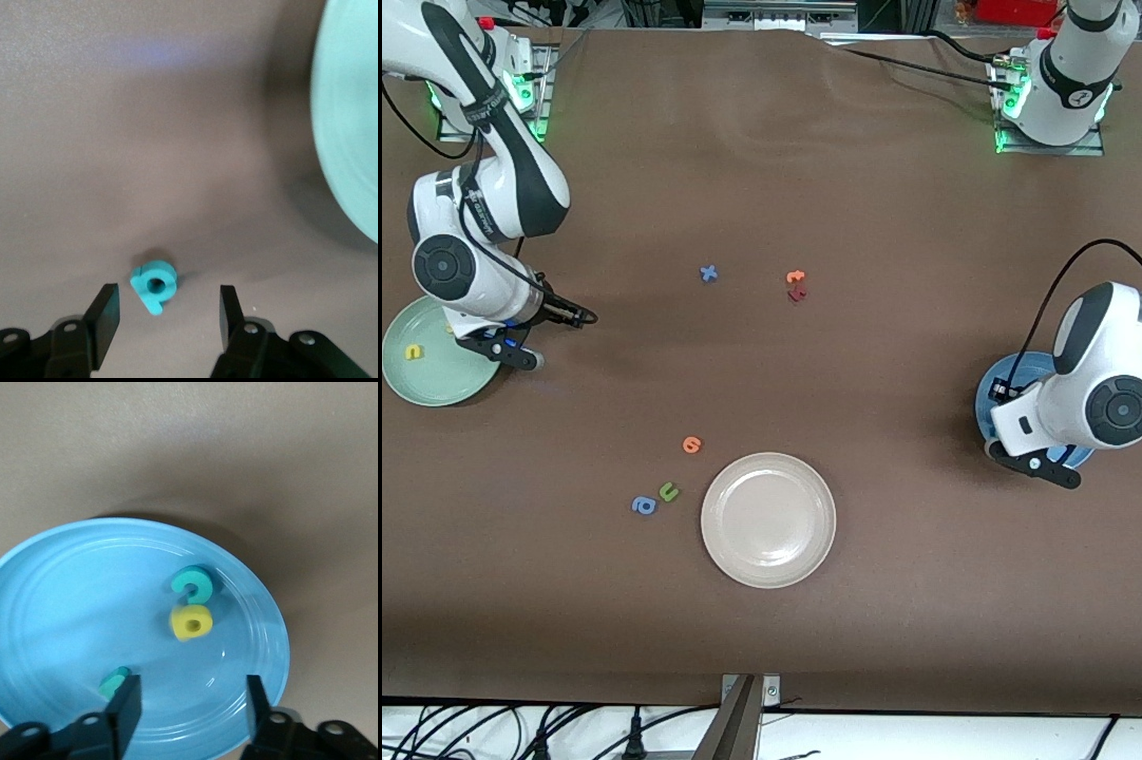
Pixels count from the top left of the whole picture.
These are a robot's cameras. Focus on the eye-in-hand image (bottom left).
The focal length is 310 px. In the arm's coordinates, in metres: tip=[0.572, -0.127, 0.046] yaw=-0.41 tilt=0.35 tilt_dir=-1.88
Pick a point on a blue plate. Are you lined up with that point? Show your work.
Blue plate: at (52, 618)
Spot straight below the gripper: (193, 640)
Offset right in the image ≈ -0.088 m
Offset up in the image ≈ 0.022 m
Image right, in the arm's axes = (cos(yaw), sin(yaw)) = (cos(-0.41), sin(-0.41)) = (0.917, -0.399)
Image up, in the arm's axes = (-sin(yaw), cos(yaw)) = (0.399, 0.917)
Move = offset right × image right + offset up × image up = -0.088 × (0.917, -0.399) + 0.022 × (0.399, 0.917) = (-0.072, 0.055) m
Target = tip + move = (0.572, -0.127) + (-0.072, 0.055) = (0.500, -0.072) m
Distance to move = √((-0.072)² + 0.055²) = 0.091 m
Lined up (within 0.02 m)? 0.091 ≥ 0.02, so no
